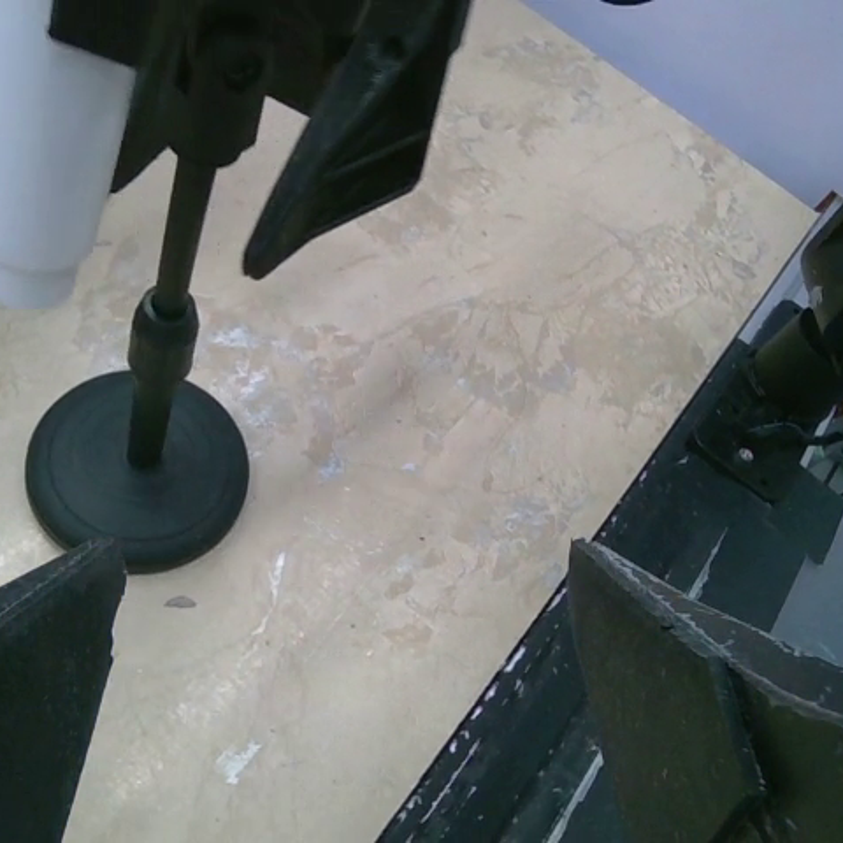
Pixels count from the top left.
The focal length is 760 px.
Relative to my fingers, the black stand located at [139, 461] is on my left.
